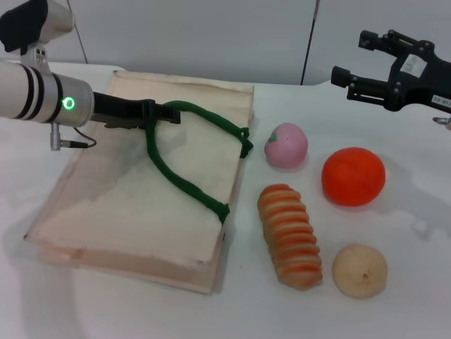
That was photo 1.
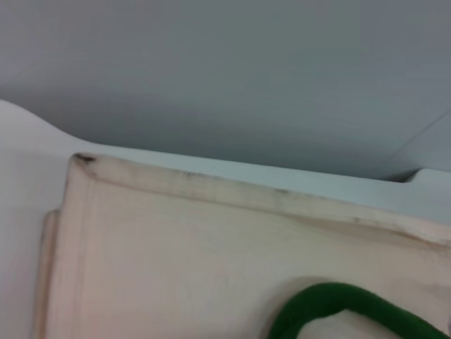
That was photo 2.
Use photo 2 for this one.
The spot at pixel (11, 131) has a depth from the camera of 0.259 meters.
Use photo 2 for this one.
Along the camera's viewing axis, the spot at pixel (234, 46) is 0.257 meters out.
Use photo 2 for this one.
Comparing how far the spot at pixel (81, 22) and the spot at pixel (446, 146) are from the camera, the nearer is the spot at pixel (81, 22).
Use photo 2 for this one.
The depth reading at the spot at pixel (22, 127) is 0.263 meters.
